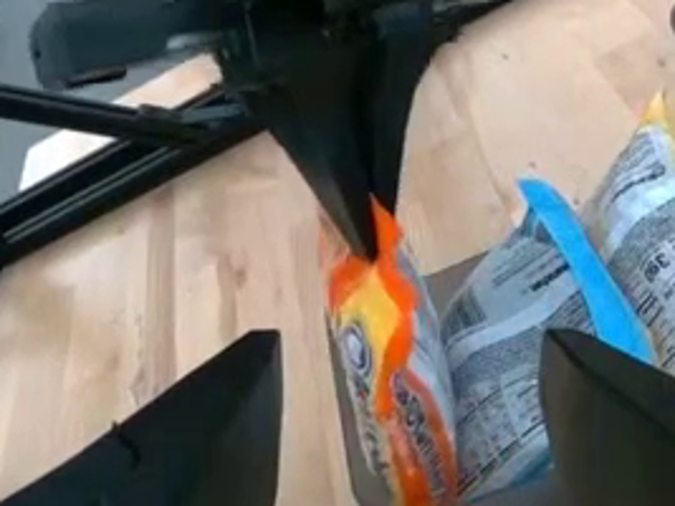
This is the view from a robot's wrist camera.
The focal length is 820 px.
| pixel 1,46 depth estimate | 350.3 centimetres |
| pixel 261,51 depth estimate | 23.7 centimetres |
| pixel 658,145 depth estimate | 31.8 centimetres |
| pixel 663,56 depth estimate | 51.1 centimetres |
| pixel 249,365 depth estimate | 9.2 centimetres |
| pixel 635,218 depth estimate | 30.7 centimetres |
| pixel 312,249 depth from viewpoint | 55.1 centimetres |
